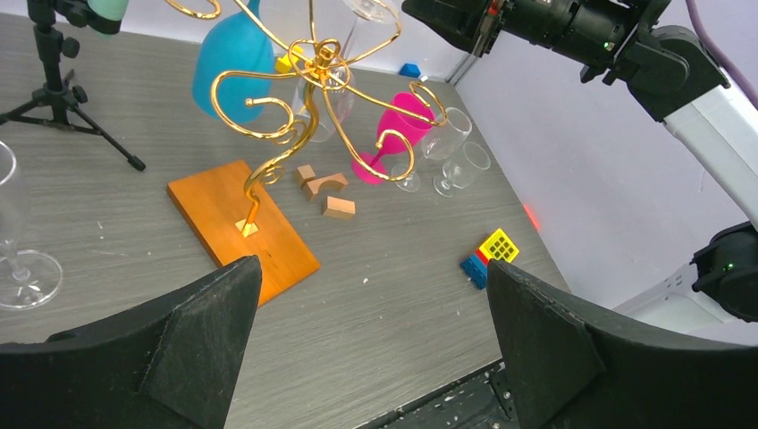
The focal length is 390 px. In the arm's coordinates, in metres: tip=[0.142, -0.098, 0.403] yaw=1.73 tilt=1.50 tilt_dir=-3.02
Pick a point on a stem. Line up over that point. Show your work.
Stem: pixel (9, 250)
Spot straight below the gripper: (214, 412)
Error right in the image ≈ -0.218 m
Error up in the image ≈ 0.107 m
Image right, in the arm's axes = (cos(yaw), sin(yaw)) = (cos(1.73), sin(1.73)) = (-0.159, 0.987)
Image up, in the arm's axes = (-sin(yaw), cos(yaw)) = (-0.987, -0.159)
Move = error right × image right + error up × image up = -0.218 × (-0.159, 0.987) + 0.107 × (-0.987, -0.159) = (-0.071, -0.232) m
Target = tip + move = (0.142, -0.098) + (-0.071, -0.232) = (0.071, -0.330) m
Length of the move = √((-0.071)² + (-0.232)²) = 0.243 m
Lined up already (within 0.02 m)? 0.243 ≥ 0.02, so no
